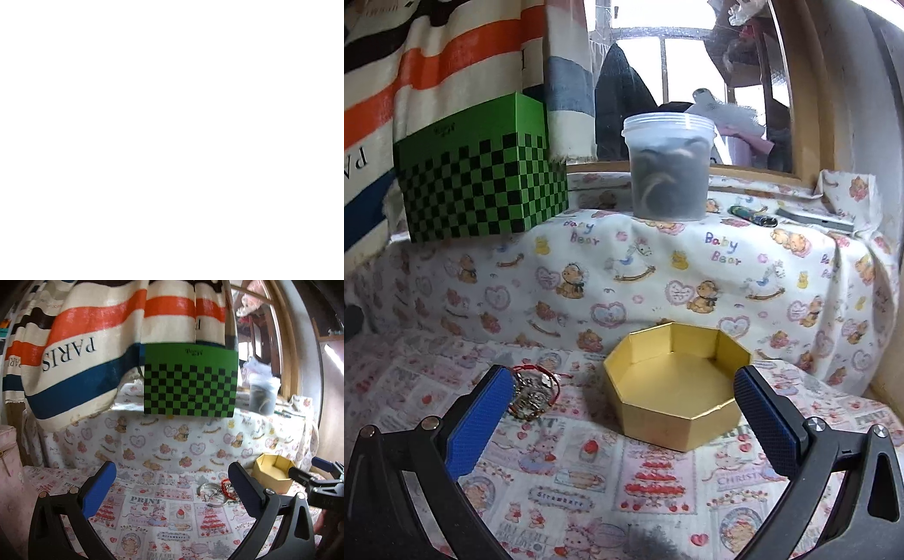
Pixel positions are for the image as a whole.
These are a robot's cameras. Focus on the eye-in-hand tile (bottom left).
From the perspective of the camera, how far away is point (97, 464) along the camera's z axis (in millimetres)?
301

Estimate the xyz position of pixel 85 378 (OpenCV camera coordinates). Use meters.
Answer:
(-0.172, -0.093, 0.214)

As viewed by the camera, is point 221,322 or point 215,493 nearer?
point 215,493

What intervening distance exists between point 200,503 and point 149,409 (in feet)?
0.645

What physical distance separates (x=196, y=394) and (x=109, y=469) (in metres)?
0.190

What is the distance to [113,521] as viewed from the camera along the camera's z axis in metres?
0.150

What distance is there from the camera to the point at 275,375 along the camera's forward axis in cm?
44.6

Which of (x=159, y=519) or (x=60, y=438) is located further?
(x=60, y=438)

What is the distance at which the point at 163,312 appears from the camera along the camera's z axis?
9.98 inches

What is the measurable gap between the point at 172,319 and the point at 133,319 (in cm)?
12.5

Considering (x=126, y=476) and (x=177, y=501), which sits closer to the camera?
(x=177, y=501)

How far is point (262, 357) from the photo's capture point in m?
0.802

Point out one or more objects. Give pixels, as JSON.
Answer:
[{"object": "pink case", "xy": [8, 463]}]

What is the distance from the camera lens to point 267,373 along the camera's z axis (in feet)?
1.358

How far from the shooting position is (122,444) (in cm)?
28.6

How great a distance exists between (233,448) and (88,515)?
0.305 metres

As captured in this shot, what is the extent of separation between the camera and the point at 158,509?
7.33 inches

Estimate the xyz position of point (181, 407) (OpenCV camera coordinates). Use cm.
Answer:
(1.8, -2.9, 24.0)
